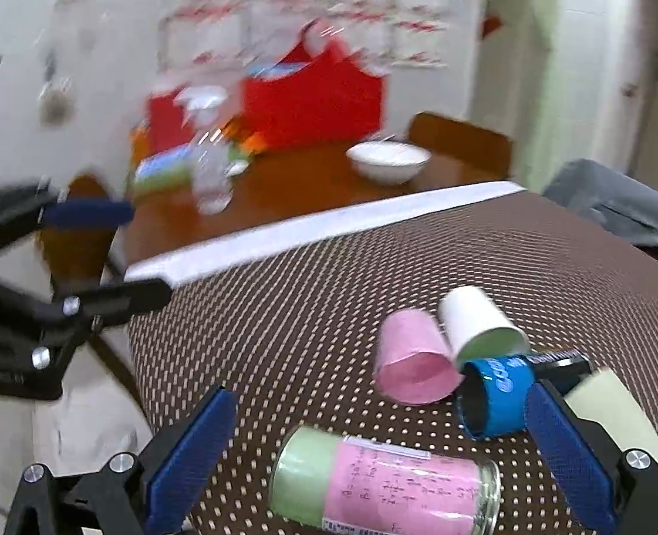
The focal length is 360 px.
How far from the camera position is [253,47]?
3.010 ft

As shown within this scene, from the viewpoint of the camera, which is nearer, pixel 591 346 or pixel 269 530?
pixel 269 530

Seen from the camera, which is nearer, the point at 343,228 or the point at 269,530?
the point at 269,530

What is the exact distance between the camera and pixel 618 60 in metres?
1.37

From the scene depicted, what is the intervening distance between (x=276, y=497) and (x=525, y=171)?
2.47 meters

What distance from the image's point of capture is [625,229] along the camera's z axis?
676mm

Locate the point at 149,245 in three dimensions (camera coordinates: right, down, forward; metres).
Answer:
(-0.274, -0.035, 0.504)

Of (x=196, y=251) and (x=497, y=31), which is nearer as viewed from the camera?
(x=196, y=251)

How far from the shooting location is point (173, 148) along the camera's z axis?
2.688 feet

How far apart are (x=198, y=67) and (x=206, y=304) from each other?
81.0 cm

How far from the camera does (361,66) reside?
2.980 ft

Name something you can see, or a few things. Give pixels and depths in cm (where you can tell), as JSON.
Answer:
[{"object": "glass jar", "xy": [384, 491]}, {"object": "dotted cloth", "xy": [290, 321], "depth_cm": 36.3}]

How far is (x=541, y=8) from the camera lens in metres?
1.35

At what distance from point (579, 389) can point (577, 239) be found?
429 millimetres

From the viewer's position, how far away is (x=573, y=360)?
0.23m

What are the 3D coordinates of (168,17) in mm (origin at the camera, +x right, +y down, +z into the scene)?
(-462, -675, 739)

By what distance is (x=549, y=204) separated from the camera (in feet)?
2.16

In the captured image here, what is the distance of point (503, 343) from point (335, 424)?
0.15 m
